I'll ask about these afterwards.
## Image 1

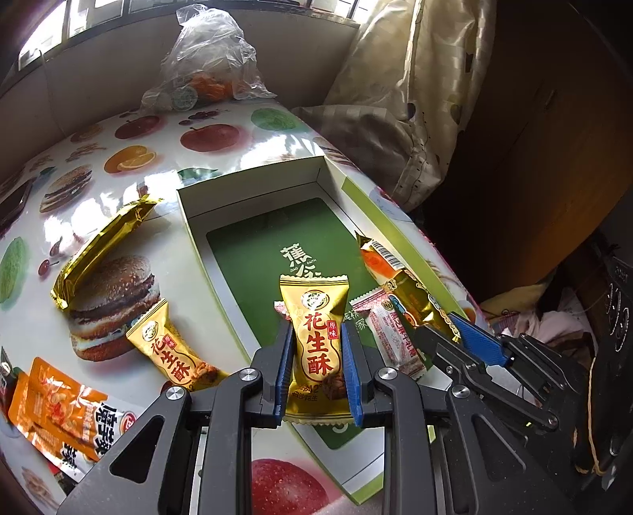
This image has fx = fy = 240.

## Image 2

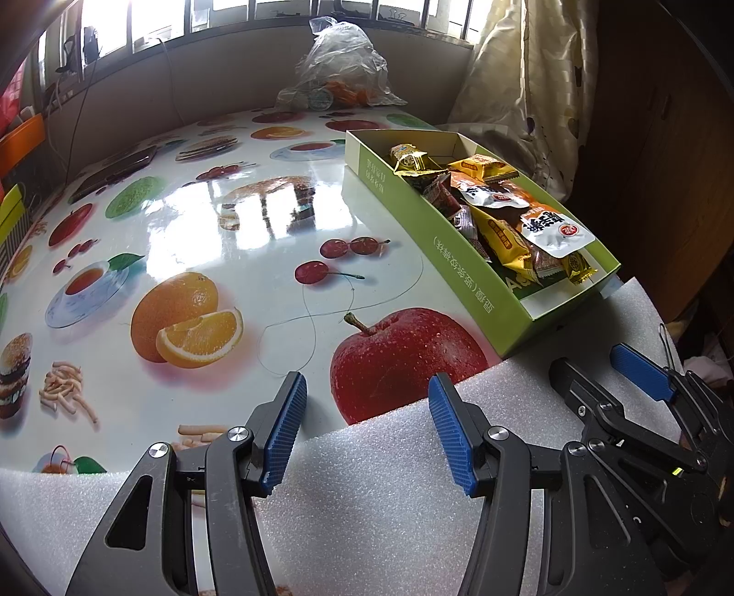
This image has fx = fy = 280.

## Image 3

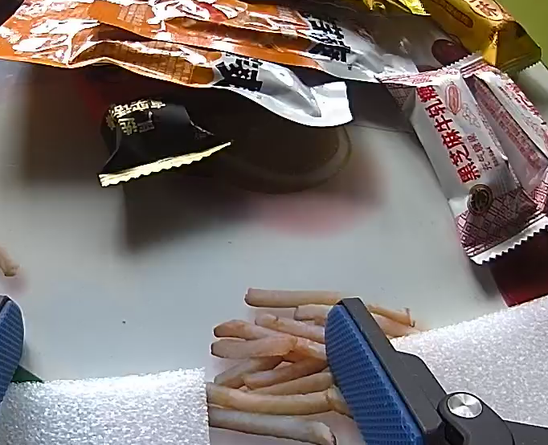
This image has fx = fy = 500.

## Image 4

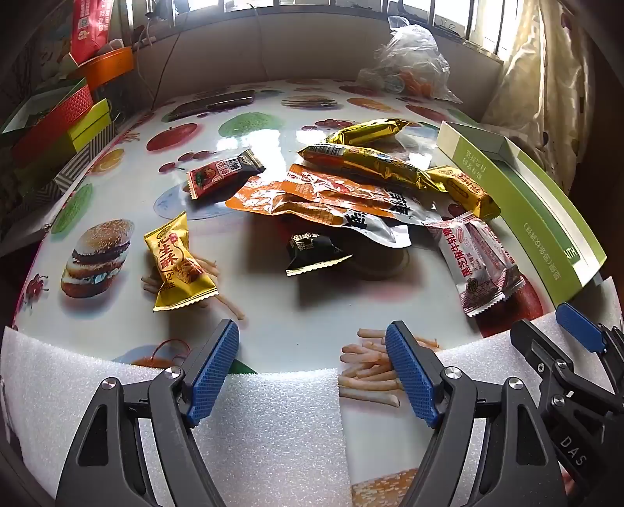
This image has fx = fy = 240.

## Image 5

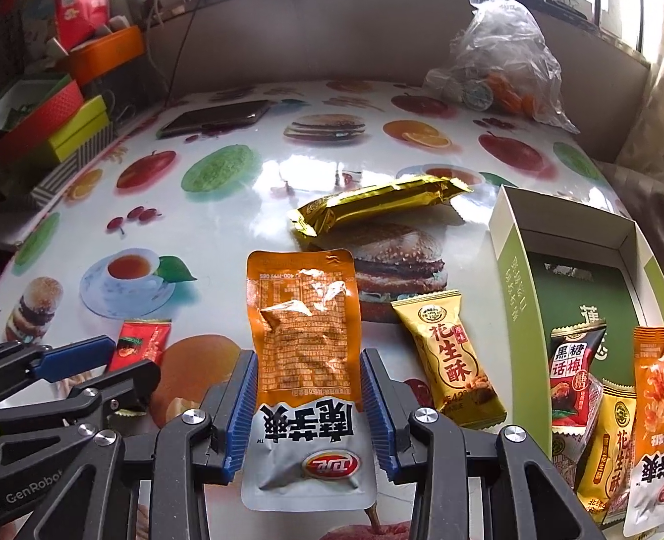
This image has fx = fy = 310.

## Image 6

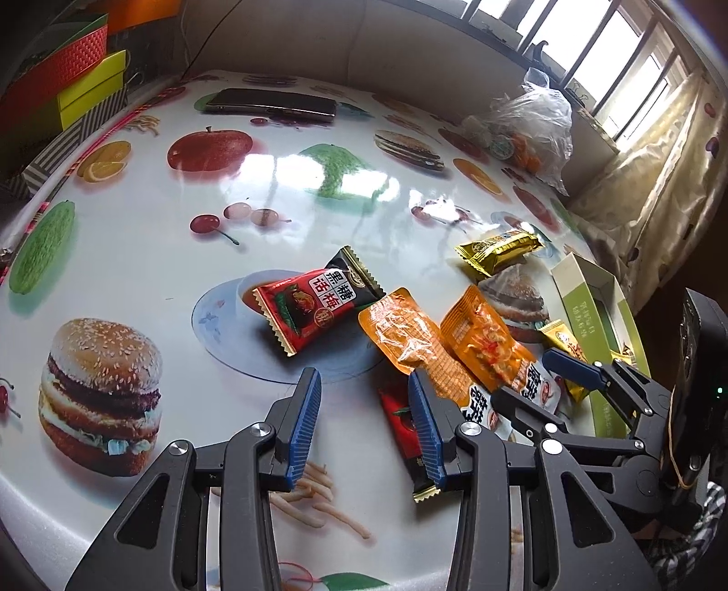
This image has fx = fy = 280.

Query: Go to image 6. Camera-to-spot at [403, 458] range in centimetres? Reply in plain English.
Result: 12.9 cm from the camera.
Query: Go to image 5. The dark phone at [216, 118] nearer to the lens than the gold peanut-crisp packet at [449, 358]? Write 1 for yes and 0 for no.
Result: 0
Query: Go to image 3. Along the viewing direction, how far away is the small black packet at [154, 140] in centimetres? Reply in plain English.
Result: That's 13.5 cm.
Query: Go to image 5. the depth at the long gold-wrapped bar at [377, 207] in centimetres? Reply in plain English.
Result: The long gold-wrapped bar at [377, 207] sits about 20.8 cm away.
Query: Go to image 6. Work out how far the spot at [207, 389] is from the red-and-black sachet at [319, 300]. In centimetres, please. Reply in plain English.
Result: Roughly 7.3 cm in a straight line.
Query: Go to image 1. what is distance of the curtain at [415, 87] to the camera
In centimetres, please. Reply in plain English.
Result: It's roughly 40.5 cm from the lens.
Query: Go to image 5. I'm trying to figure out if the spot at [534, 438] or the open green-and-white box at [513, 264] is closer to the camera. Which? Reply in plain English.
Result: The spot at [534, 438] is nearer the lens.
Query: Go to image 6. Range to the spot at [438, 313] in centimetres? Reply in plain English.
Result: Roughly 18.4 cm.
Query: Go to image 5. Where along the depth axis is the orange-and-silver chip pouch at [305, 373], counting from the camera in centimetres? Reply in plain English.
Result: The depth is 11.8 cm.
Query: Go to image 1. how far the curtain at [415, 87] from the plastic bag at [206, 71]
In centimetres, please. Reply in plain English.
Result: About 43.4 cm.
